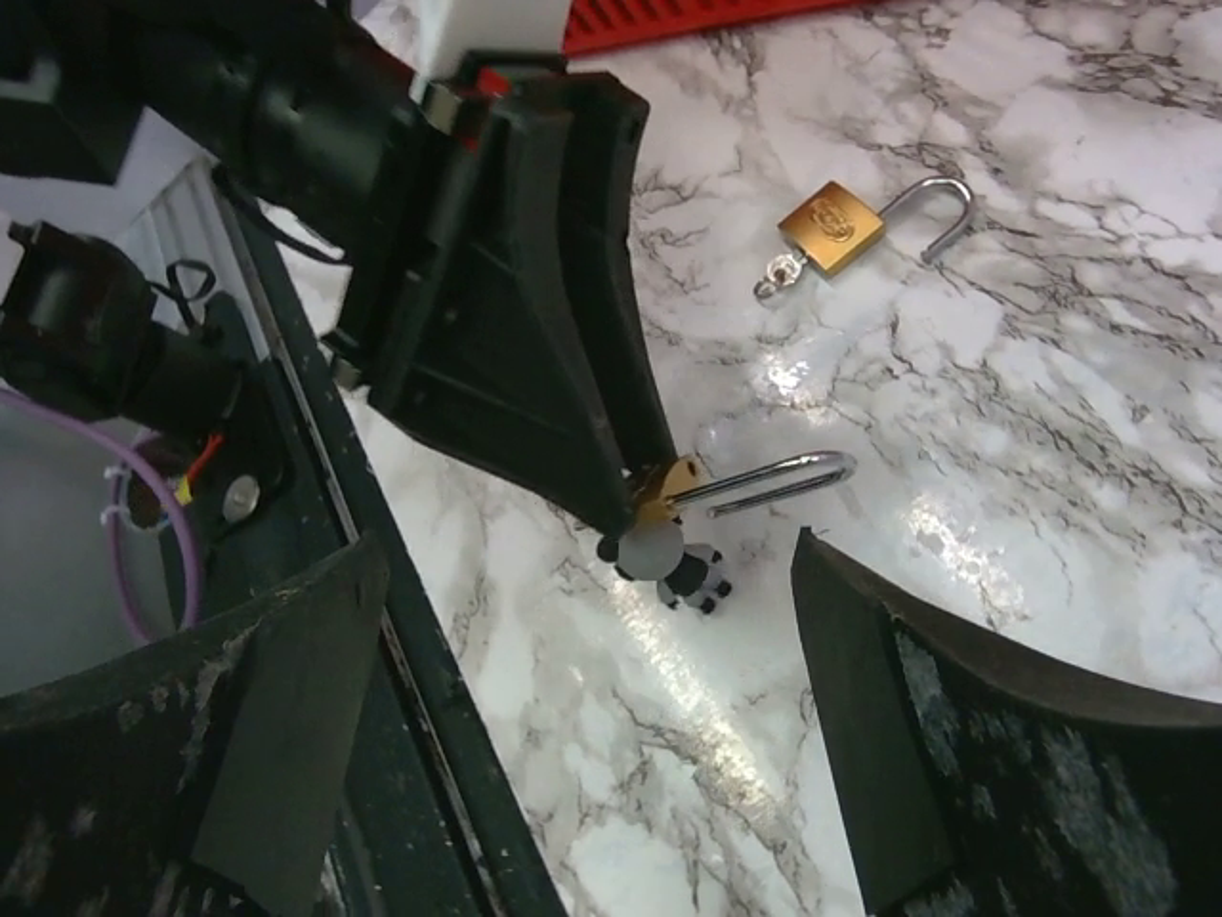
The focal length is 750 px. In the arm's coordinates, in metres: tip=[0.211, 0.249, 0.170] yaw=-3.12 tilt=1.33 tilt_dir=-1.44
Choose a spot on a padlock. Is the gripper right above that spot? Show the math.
Padlock: at (833, 228)
Spot straight below the gripper: (786, 674)
Gap right in the image ≈ 0.046 m
Gap up in the image ≈ 0.179 m
Image right, in the arm's axes = (cos(yaw), sin(yaw)) = (cos(-3.12), sin(-3.12)) = (-1.000, -0.022)
Image up, in the arm's axes = (-sin(yaw), cos(yaw)) = (0.022, -1.000)
Move = gap right * image right + gap up * image up = 0.046 * (-1.000, -0.022) + 0.179 * (0.022, -1.000) = (-0.042, -0.180) m
Goal = tip + move = (0.211, 0.249) + (-0.042, -0.180) = (0.169, 0.069) m
Length of the move = sqrt((-0.042)^2 + (-0.180)^2) = 0.185 m
Lined up (within 0.02 m)? 0.185 >= 0.02, so no
